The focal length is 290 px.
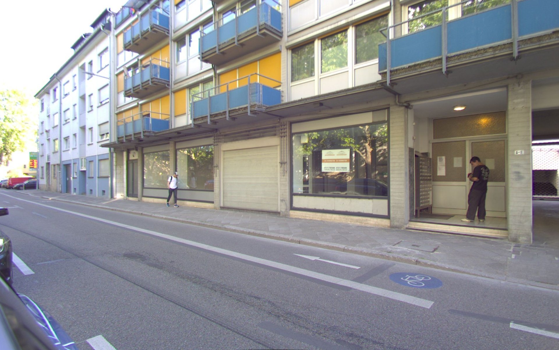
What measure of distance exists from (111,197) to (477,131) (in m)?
22.4

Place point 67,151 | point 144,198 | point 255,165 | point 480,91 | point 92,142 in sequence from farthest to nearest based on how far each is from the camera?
point 67,151, point 92,142, point 144,198, point 255,165, point 480,91

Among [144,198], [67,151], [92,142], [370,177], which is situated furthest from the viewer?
[67,151]

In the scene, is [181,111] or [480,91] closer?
[480,91]

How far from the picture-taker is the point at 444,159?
927 cm

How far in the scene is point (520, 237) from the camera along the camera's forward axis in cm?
616

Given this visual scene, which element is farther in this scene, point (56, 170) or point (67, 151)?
point (56, 170)

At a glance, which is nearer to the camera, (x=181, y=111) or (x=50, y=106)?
(x=181, y=111)

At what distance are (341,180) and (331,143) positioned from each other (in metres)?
4.64

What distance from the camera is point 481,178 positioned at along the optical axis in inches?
297

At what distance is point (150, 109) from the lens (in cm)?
1768

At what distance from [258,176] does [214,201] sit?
302 cm

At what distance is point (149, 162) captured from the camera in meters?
18.7

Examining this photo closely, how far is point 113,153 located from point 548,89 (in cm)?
2319

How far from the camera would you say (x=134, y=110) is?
63.0 ft

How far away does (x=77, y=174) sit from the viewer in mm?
27496

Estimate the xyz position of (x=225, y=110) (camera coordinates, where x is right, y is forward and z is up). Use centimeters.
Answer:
(-180, 1052, 221)

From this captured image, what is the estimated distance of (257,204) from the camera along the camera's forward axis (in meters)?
11.6

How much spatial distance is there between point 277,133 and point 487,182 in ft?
21.2

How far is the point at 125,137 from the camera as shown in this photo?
1660 centimetres

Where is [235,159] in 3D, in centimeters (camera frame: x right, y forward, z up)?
(-170, 1248, 62)

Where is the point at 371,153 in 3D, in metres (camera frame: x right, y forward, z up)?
(5.42, 16.30, 1.09)

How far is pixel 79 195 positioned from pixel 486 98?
3115 centimetres
